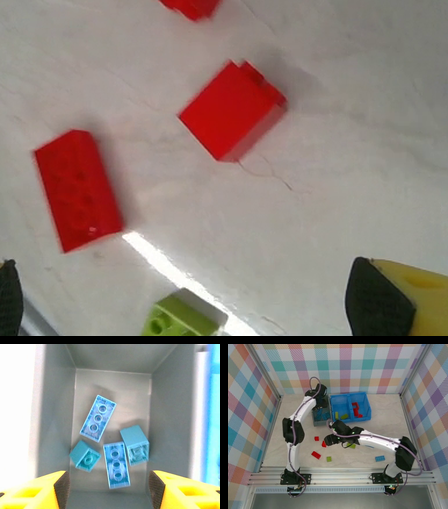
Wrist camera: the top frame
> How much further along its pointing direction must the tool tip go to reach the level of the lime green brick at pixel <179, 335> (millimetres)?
85 mm
